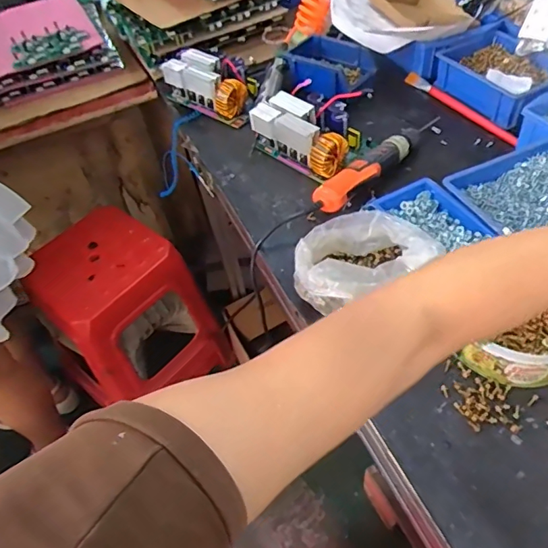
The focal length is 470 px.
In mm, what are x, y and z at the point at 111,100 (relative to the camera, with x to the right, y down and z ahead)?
(-367, -389, 1064)

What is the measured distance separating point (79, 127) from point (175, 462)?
40.65 inches

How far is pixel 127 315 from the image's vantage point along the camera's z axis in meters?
1.047

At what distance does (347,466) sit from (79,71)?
1.128 meters

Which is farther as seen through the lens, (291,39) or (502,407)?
(291,39)

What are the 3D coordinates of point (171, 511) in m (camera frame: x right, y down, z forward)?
(-0.044, 0.102, 0.203)

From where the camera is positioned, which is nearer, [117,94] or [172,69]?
[172,69]

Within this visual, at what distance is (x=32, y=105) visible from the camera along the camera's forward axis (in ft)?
3.571

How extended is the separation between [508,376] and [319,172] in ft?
1.331

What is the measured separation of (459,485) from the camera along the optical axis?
0.450 metres

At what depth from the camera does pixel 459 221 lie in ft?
2.079

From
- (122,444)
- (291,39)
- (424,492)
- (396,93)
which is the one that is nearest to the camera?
(122,444)

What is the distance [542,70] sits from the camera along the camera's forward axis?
83.3 cm

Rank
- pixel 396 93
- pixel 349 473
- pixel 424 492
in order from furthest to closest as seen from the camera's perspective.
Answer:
pixel 349 473 → pixel 396 93 → pixel 424 492

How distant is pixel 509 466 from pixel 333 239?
1.001 feet

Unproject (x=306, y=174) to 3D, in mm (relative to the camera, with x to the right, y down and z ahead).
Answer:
(54, -164, 779)

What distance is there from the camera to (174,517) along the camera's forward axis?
203 millimetres

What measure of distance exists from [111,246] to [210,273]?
1.687 ft

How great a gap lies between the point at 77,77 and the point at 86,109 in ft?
0.389

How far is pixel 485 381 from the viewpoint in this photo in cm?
50.8

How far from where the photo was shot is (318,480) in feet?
3.834

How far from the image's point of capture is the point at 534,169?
0.662m
